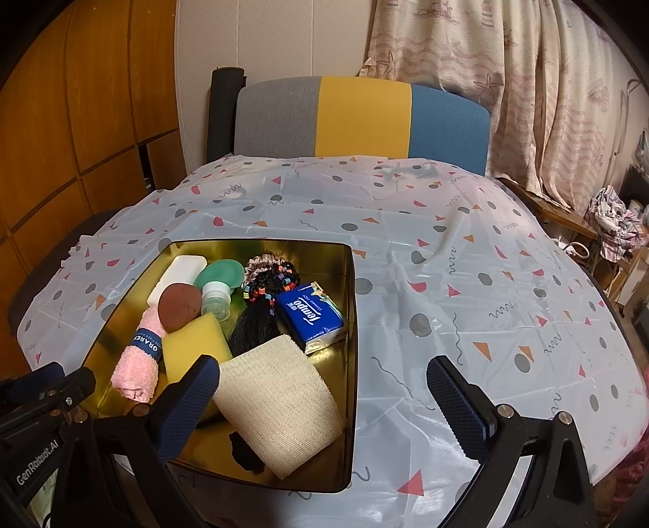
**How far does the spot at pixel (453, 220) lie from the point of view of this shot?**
Looks like 48.6 centimetres.

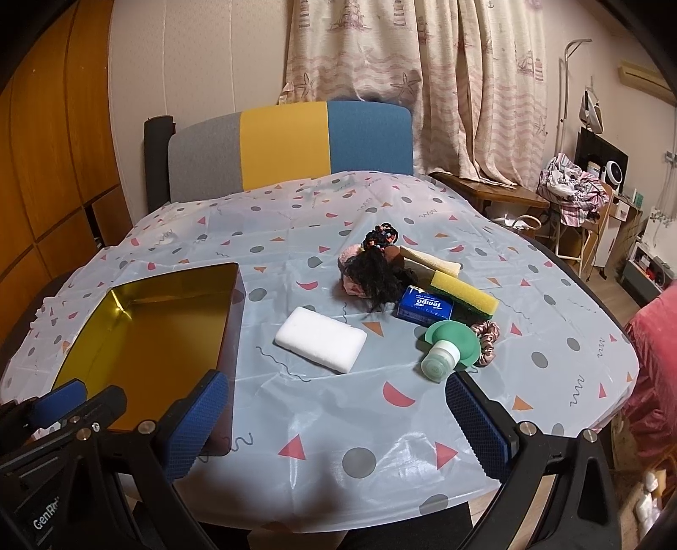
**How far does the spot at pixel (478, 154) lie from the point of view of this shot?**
Looks like 103.3 centimetres.

